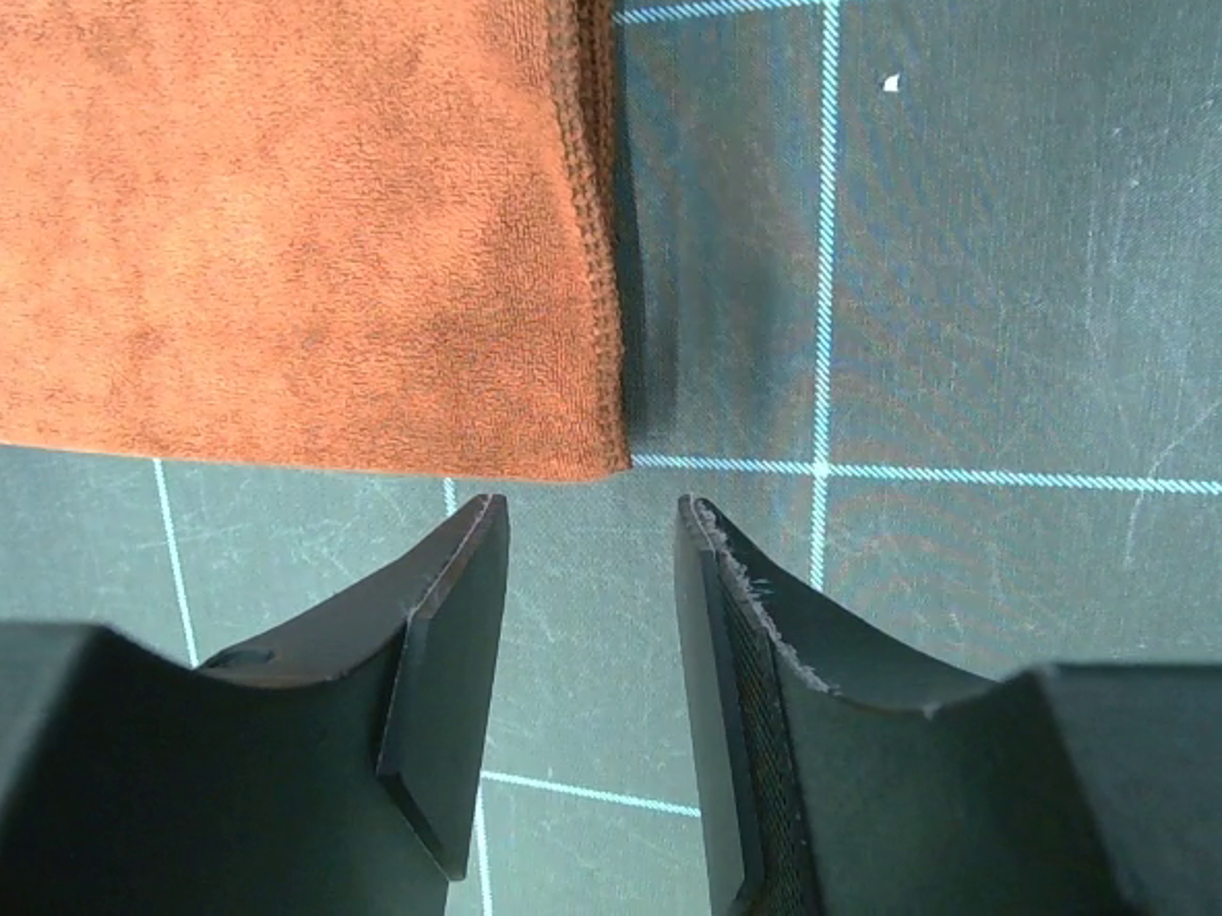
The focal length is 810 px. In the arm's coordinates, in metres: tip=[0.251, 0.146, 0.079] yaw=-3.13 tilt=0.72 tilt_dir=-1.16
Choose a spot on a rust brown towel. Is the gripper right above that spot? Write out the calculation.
Rust brown towel: at (276, 172)
Spot straight below the gripper: (675, 435)
Gap right in the picture ≈ -0.105 m
Gap up in the picture ≈ 0.066 m
Picture right, in the arm's axes = (cos(yaw), sin(yaw)) = (cos(-3.13), sin(-3.13)) = (-1.000, -0.012)
Picture up, in the arm's axes = (-sin(yaw), cos(yaw)) = (0.012, -1.000)
Move = gap right * picture right + gap up * picture up = -0.105 * (-1.000, -0.012) + 0.066 * (0.012, -1.000) = (0.106, -0.065) m
New position = tip + move = (0.251, 0.146) + (0.106, -0.065) = (0.357, 0.081) m
Distance to move = sqrt(0.106^2 + (-0.065)^2) = 0.124 m
Lined up (within 0.02 m)? 0.124 >= 0.02, so no
